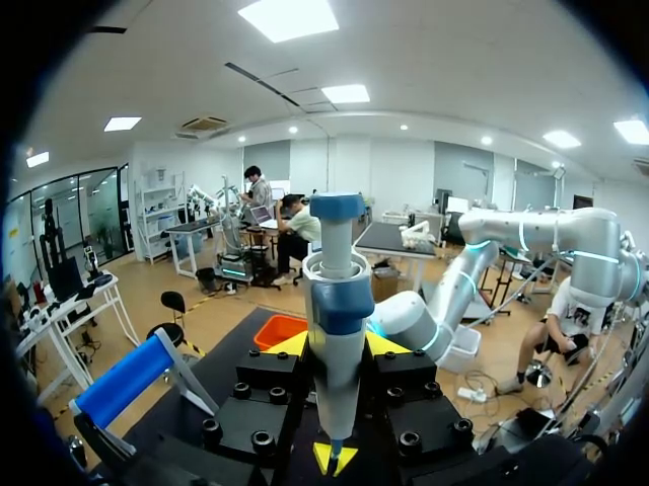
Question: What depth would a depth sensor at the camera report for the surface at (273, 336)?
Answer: approx. 2.2 feet

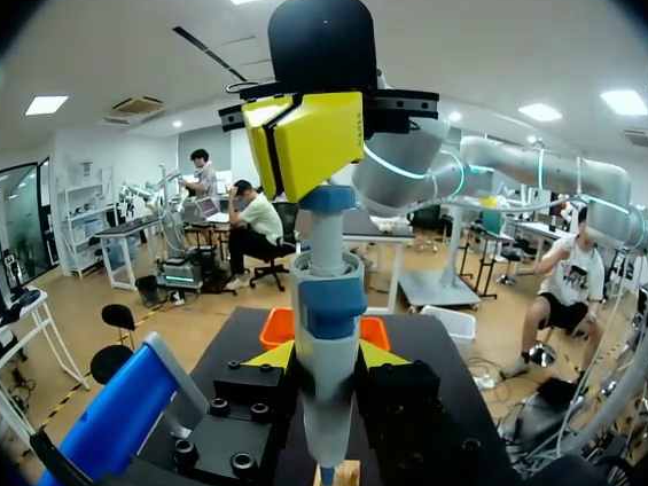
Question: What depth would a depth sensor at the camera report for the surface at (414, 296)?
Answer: approx. 7.2 feet

